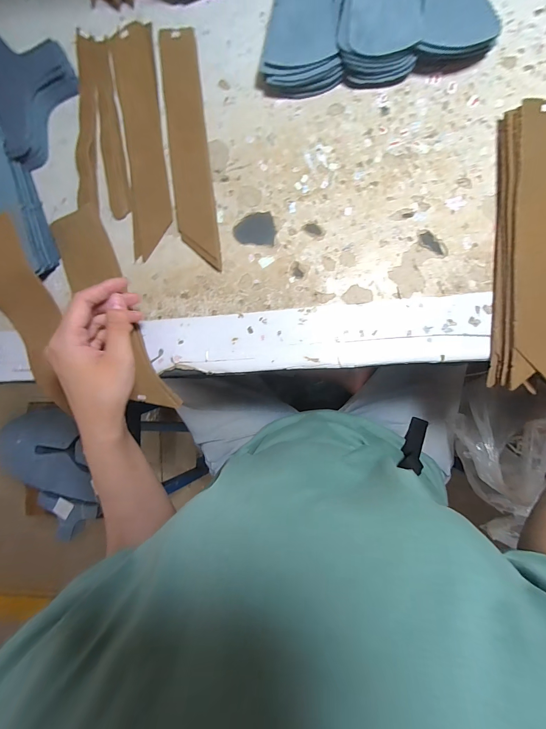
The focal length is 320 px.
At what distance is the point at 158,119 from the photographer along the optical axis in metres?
0.340

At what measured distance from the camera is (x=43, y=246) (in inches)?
13.36

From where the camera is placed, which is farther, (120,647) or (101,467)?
(101,467)

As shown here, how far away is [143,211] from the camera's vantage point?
33.8cm

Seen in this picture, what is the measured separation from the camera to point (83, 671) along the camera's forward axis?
0.512 ft

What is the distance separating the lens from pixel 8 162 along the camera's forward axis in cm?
33.3

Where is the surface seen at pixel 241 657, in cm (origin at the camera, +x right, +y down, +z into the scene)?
(-1.4, 12.9, 14.1)

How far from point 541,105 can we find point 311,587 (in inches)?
16.14

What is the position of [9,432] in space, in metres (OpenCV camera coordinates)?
(-0.583, 0.150, 0.710)

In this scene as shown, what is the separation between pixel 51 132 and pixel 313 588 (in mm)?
488

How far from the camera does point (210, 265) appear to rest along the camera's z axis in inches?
13.01

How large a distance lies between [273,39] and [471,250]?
275 millimetres

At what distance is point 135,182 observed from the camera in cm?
34.0

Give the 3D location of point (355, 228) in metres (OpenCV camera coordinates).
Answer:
(0.082, -0.135, 0.318)

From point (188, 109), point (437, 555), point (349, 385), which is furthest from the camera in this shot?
point (349, 385)

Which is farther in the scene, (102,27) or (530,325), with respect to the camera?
(102,27)

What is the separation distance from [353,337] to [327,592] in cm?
21.4

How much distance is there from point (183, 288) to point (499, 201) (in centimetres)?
31.5

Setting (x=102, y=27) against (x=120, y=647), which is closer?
(x=120, y=647)

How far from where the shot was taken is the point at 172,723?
12.9 cm

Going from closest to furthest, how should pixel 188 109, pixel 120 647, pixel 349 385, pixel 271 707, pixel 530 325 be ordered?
pixel 271 707
pixel 120 647
pixel 530 325
pixel 188 109
pixel 349 385

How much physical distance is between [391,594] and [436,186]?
0.337 metres

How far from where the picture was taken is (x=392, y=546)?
0.608 ft
